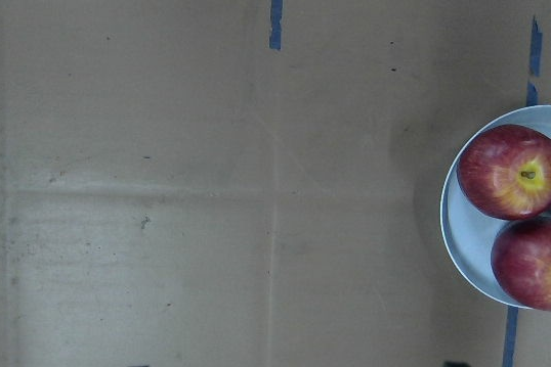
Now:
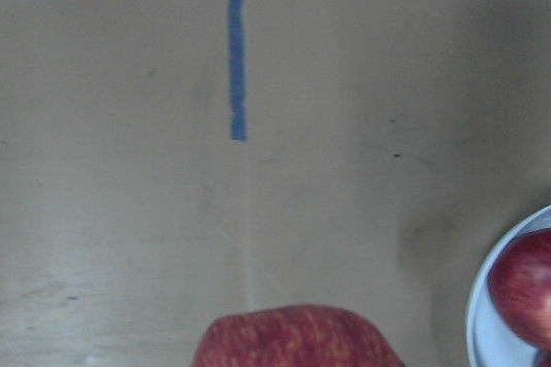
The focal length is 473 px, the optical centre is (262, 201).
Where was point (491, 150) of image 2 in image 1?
[468, 71]
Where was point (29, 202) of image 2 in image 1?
[123, 84]
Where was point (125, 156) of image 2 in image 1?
[194, 55]
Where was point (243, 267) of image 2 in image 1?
[272, 145]
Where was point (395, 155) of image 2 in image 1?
[392, 70]
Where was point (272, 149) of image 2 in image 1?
[301, 58]
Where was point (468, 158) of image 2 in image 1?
[449, 76]
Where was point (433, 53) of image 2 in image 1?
out of view
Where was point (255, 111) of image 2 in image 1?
[290, 29]
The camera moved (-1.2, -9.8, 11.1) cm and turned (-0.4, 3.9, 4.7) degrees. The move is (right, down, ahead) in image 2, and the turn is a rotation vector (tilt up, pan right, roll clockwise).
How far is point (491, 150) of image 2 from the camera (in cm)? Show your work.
Match in image 1: (468, 71)
Lens distortion: small
Corrected for the turn = (468, 71) rotated by (0.4, -3.9, -4.7) degrees = (420, 56)
Disparity in y = 56 − 150 = -94 px
Pixels from centre = 56 − 201 = -145 px
Depth = (focal length × move down − pixels from centre × move ahead) / disparity = (473 × (-9.8) − (-145) × 11.1) / (-94) = (-4635.4 − (-1609.5)) / (-94) = -3025.9 / (-94) = 32.2 cm
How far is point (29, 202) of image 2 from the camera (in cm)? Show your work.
Match in image 1: (123, 84)
Lens distortion: small
Corrected for the turn = (123, 84) rotated by (0.4, -3.9, -4.7) degrees = (77, 91)
Disparity in y = 91 − 202 = -111 px
Pixels from centre = 91 − 201 = -110 px
Depth = (focal length × move down − pixels from centre × move ahead) / disparity = (473 × (-9.8) − (-110) × 11.1) / (-111) = (-4635.4 − (-1221)) / (-111) = -3414.4 / (-111) = 30.8 cm
